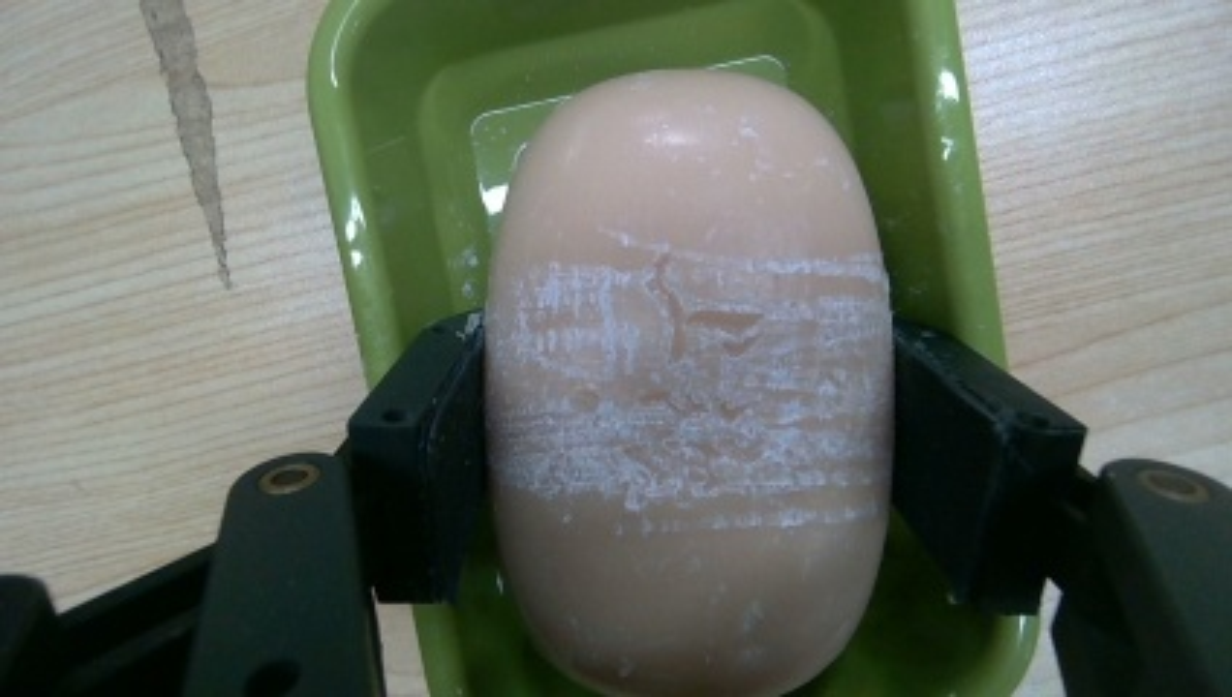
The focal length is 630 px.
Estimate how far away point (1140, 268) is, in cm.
12.1
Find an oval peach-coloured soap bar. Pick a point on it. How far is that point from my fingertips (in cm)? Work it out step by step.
Where the fingertips would meet: pixel (673, 384), depth ≈ 11.2 cm
Oval peach-coloured soap bar: pixel (690, 428), depth ≈ 7.3 cm
Ahead = object depth − fingertip depth = 7.3 − 11.2 = -3.9 cm
Right of the fingertips ≈ -0.2 cm
Down from the fingertips ≈ 0.3 cm
Distance = √(ahead² + right² + down²) = √((-3.9)² + (-0.2)² + 0.3²) = 3.9 cm
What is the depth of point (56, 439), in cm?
13.8
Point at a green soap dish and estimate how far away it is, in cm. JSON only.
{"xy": [443, 76], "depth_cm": 11.8}
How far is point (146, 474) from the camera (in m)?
0.137
